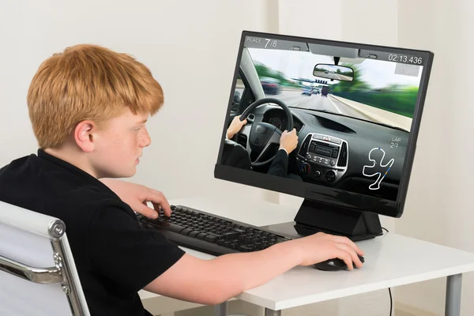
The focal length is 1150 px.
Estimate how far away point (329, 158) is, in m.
2.315
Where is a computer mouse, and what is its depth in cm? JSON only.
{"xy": [335, 265], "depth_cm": 207.4}
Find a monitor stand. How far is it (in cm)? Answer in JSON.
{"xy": [330, 222], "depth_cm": 232.6}
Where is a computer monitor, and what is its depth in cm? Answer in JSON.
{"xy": [328, 127], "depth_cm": 232.6}
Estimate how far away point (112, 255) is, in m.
1.892
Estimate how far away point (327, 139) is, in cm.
232.4
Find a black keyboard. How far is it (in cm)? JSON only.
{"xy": [210, 232], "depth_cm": 222.4}
